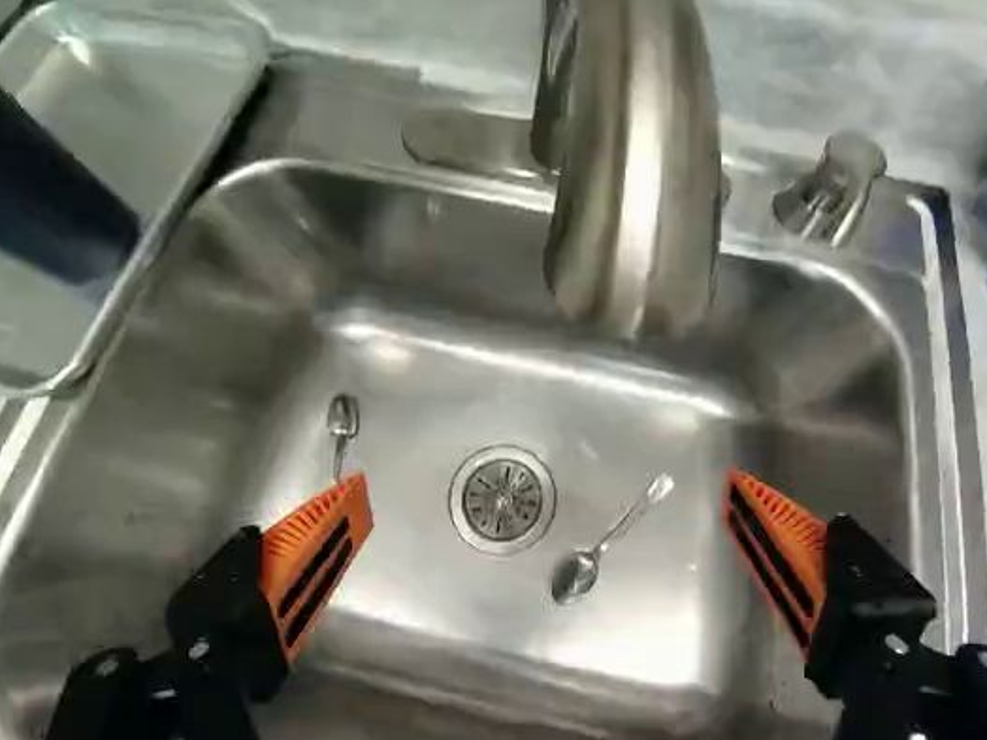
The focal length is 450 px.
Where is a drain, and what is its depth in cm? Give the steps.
Position in the image: (501, 499)
Edge pixels: (464, 462), (540, 538)
Apparent size = √((540 − 464)² + (538 − 462)²) = 107 px
True size ≈ 11.5 cm
Distance = focal length × true size ÷ apparent size = 450 × 11.5 ÷ 107 = 48.4 cm
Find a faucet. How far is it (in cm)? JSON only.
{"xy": [630, 193], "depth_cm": 11.4}
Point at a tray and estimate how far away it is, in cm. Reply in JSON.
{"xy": [193, 144], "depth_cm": 35.3}
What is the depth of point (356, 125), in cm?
36.6
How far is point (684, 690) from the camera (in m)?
0.419
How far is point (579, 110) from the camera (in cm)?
12.3
